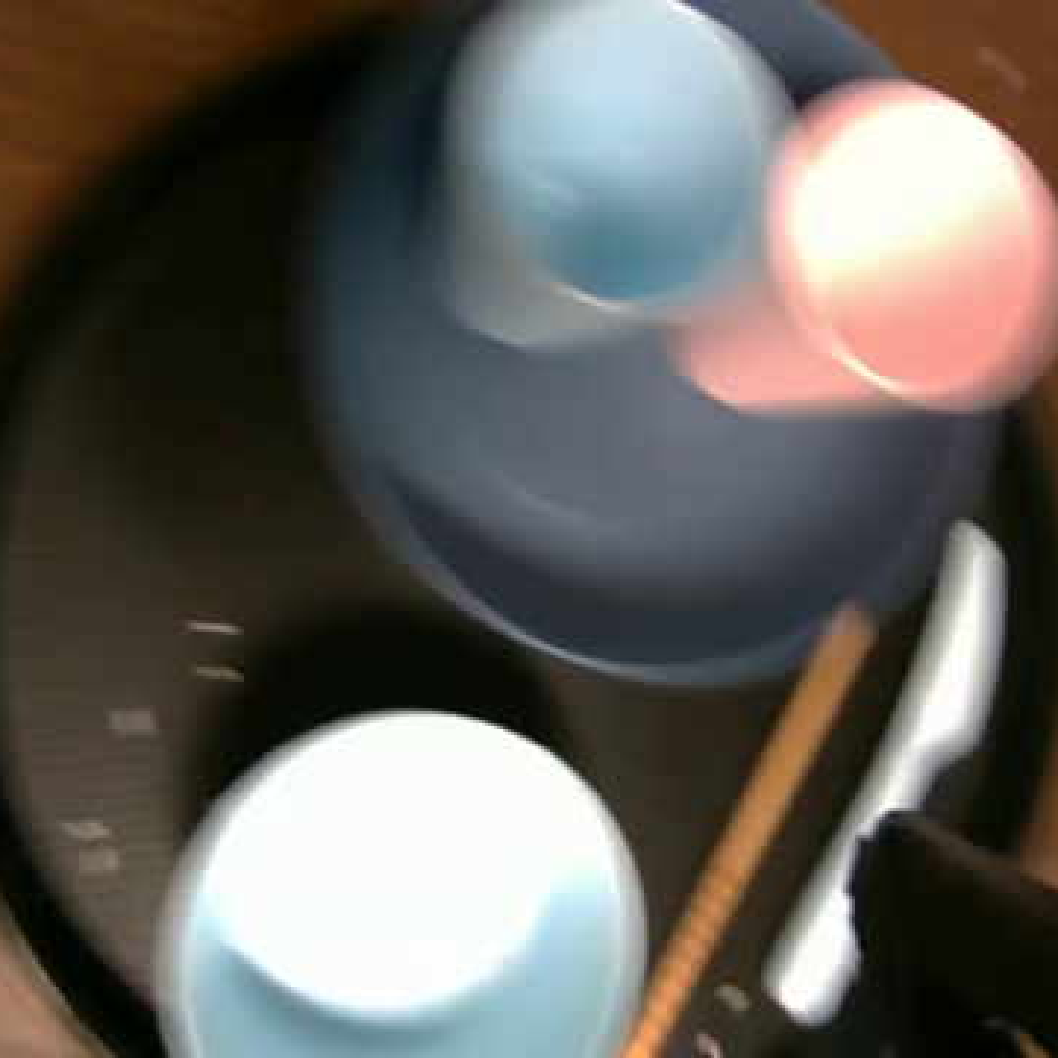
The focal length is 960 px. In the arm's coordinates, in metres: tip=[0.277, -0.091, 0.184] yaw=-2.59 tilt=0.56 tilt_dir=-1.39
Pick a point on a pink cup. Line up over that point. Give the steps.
Pink cup: pixel (909, 307)
Where the gripper would land: (266, 682)
Offset right in the picture ≈ 0.147 m
Offset up in the picture ≈ 0.098 m
Picture right, in the arm's axes = (cos(yaw), sin(yaw)) = (cos(-2.59), sin(-2.59)) = (-0.852, -0.524)
Picture up, in the arm's axes = (-sin(yaw), cos(yaw)) = (0.524, -0.852)
Move = offset right * picture right + offset up * picture up = 0.147 * (-0.852, -0.524) + 0.098 * (0.524, -0.852) = (-0.074, -0.161) m
Goal = tip + move = (0.277, -0.091) + (-0.074, -0.161) = (0.203, -0.252) m
Distance to move = sqrt((-0.074)^2 + (-0.161)^2) = 0.177 m
Lined up to begin with (within 0.02 m)? 0.177 >= 0.02, so no
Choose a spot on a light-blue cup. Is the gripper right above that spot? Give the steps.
Light-blue cup: pixel (621, 113)
Where the gripper would land: (266, 682)
Offset right in the picture ≈ 0.082 m
Offset up in the picture ≈ 0.150 m
Picture right, in the arm's axes = (cos(yaw), sin(yaw)) = (cos(-2.59), sin(-2.59)) = (-0.852, -0.524)
Picture up, in the arm's axes = (-sin(yaw), cos(yaw)) = (0.524, -0.852)
Move = offset right * picture right + offset up * picture up = 0.082 * (-0.852, -0.524) + 0.150 * (0.524, -0.852) = (0.009, -0.171) m
Goal = tip + move = (0.277, -0.091) + (0.009, -0.171) = (0.286, -0.262) m
Distance to move = sqrt(0.009^2 + (-0.171)^2) = 0.171 m
Lined up (within 0.02 m)? 0.171 >= 0.02, so no
